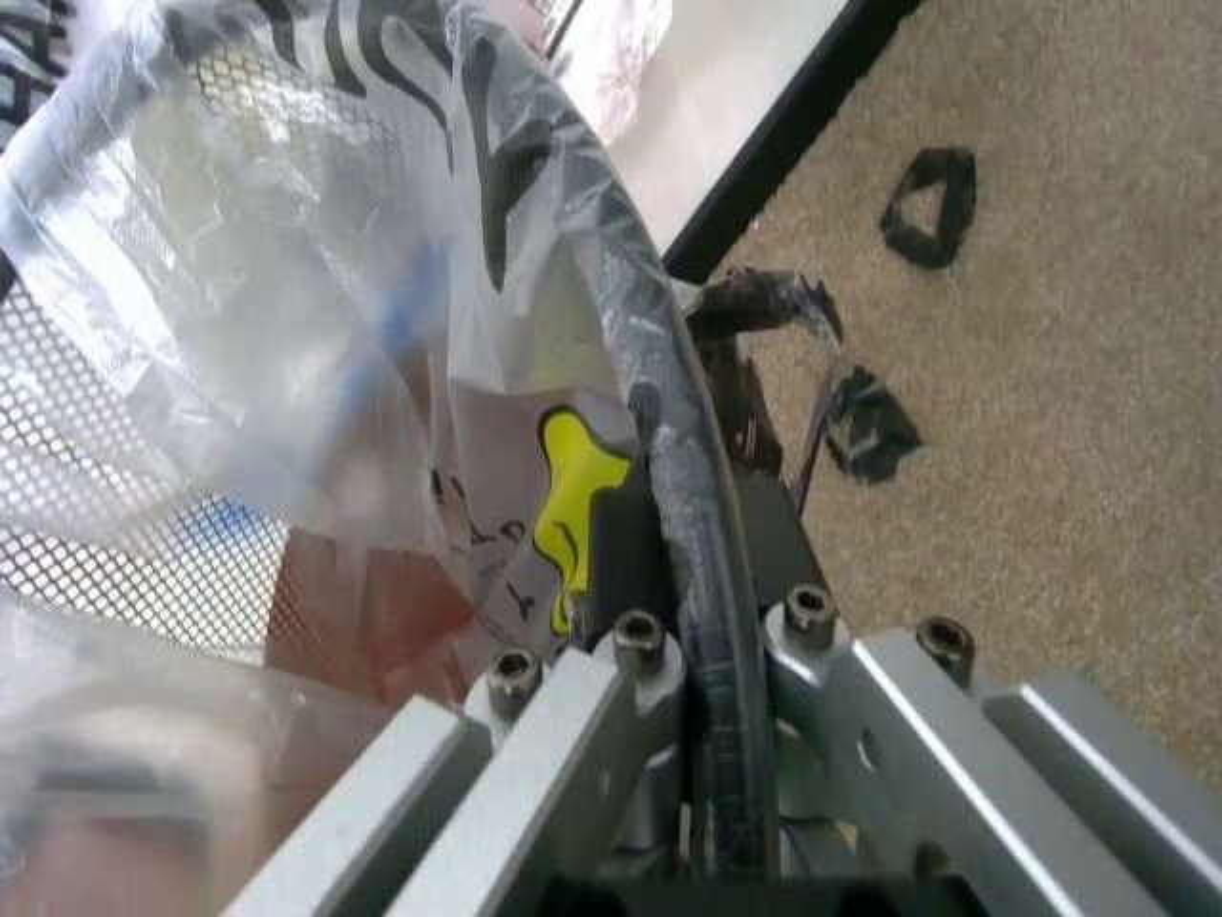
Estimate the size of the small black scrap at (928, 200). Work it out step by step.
True size ≈ 5.5 cm
Opposite edges: (897, 186), (970, 219)
Apparent size = √((970 - 897)² + (219 - 186)²) = 80 px
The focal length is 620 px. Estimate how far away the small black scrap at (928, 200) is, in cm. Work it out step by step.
Distance = focal length · true size / apparent size = 620 · 5.5 / 80 = 42.6 cm
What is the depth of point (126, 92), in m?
0.137
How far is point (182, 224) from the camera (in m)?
0.158
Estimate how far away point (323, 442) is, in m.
0.196
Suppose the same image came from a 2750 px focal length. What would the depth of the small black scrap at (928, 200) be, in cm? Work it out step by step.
Distance = focal length · true size / apparent size = 2750 · 5.5 / 80 = 189.1 cm
